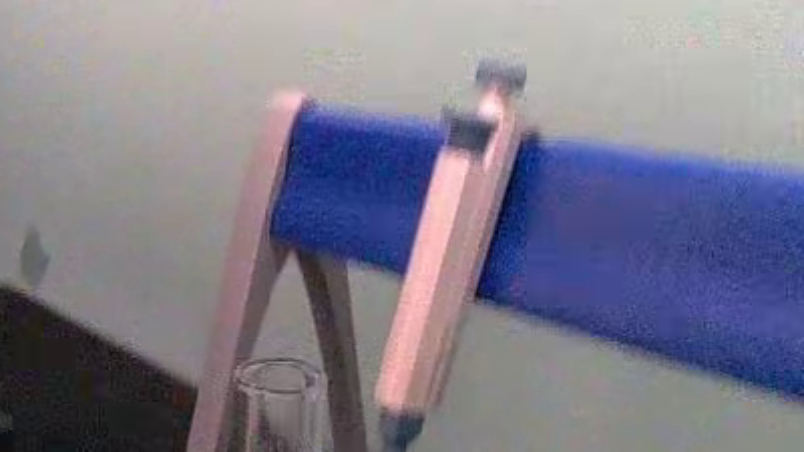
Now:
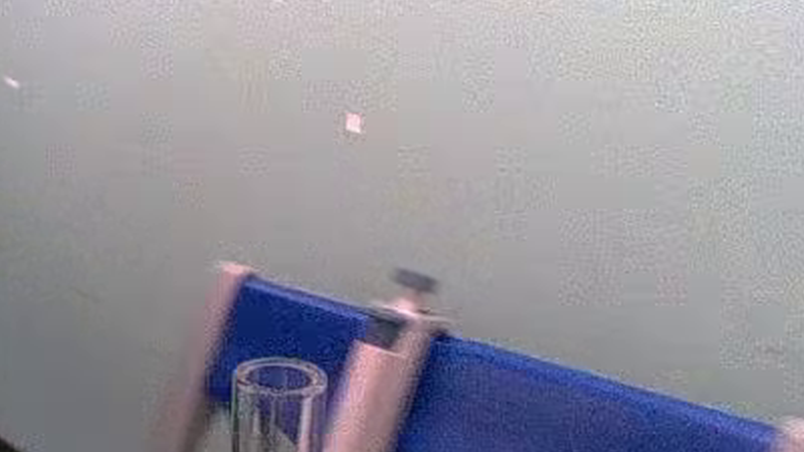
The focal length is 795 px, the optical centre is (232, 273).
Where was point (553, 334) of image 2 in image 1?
[653, 138]
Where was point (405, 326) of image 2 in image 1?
[489, 131]
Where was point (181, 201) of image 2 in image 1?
[225, 44]
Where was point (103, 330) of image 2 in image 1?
[156, 194]
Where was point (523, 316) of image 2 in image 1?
[617, 121]
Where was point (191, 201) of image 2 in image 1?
[236, 43]
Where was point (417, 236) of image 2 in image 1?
[489, 46]
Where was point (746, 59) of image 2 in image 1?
out of view
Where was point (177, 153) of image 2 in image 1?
out of view
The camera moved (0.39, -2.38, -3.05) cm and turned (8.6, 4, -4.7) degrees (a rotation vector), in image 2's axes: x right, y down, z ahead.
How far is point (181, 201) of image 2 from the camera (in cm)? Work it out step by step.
Match in image 1: (225, 44)
Lens distortion: small
Without the rotation = (225, 44) rotated by (-8.6, -4, 4.7) degrees = (184, 166)
Shift in y = 166 - 201 = -35 px
Pixels from centre = 166 - 273 = -107 px
Depth = (focal length * move down - pixels from centre * move ahead) / shift = (795 * (-2.38) - (-107) * (-3.05)) / (-35) = (-1892.1 - 326.35) / (-35) = -2218.45 / (-35) = 63.4 cm
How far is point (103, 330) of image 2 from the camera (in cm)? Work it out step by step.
Match in image 1: (156, 194)
Lens distortion: small
Without the rotation = (156, 194) rotated by (-8.6, -4, 4.7) degrees = (102, 305)
Shift in y = 305 - 330 = -25 px
Pixels from centre = 305 - 273 = 32 px
Depth = (focal length * move down - pixels from centre * move ahead) / shift = (795 * (-2.38) - 32 * (-3.05)) / (-25) = (-1892.1 - (-97.6)) / (-25) = -1794.5 / (-25) = 71.8 cm
